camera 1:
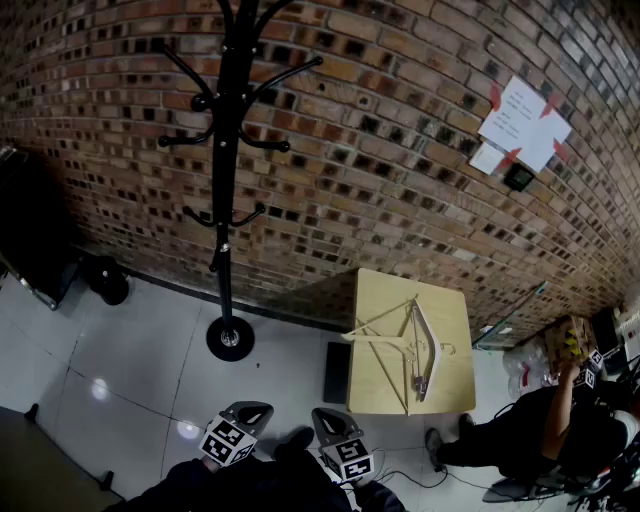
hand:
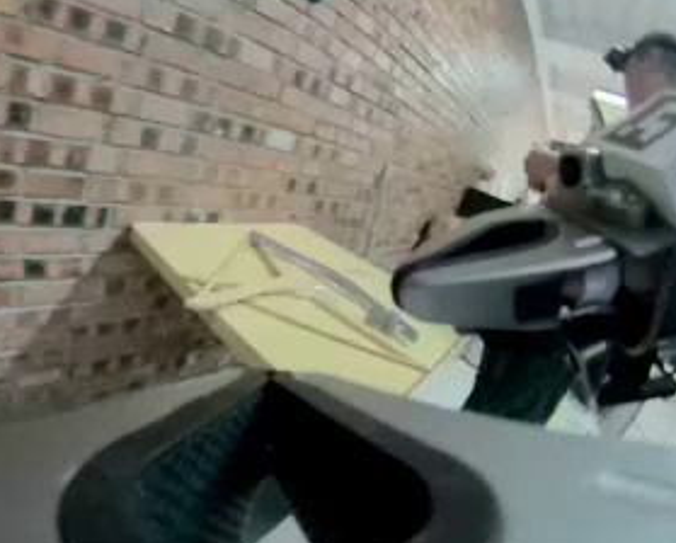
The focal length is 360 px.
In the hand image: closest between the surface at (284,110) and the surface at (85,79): The surface at (85,79).
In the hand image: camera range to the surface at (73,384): 80.8cm.
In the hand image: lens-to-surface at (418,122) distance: 173.0cm.
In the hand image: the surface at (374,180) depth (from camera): 162.5cm.
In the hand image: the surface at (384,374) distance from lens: 60.0cm.
